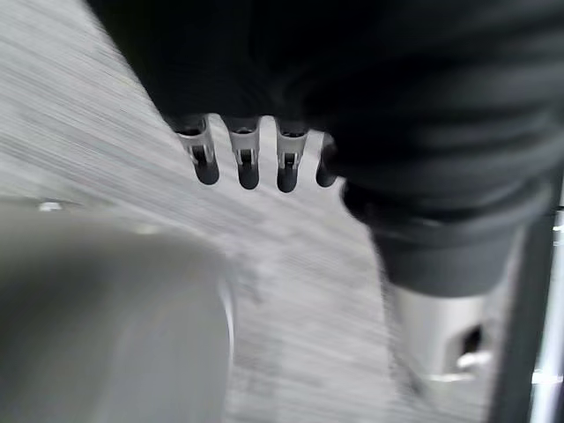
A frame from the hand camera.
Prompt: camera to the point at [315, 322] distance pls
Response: I'd estimate 73.4 cm.

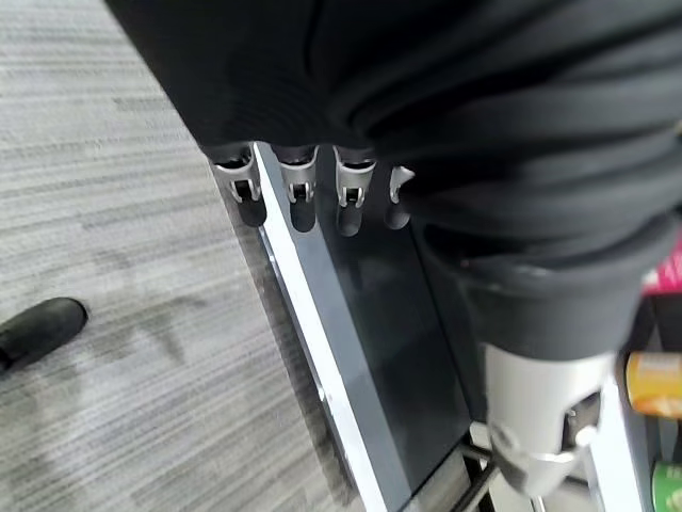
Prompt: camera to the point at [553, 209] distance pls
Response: I'd estimate 5.2 cm.

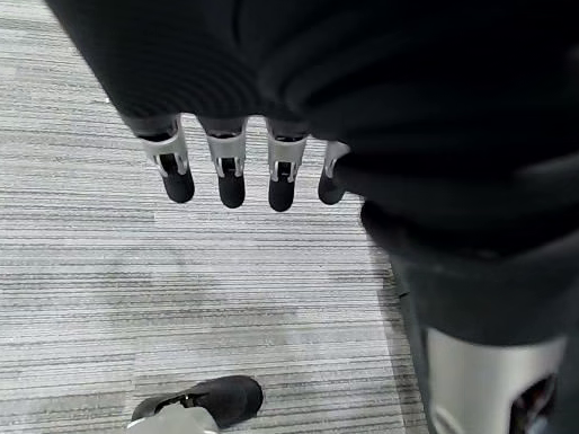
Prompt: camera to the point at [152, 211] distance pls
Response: I'd estimate 62.0 cm.

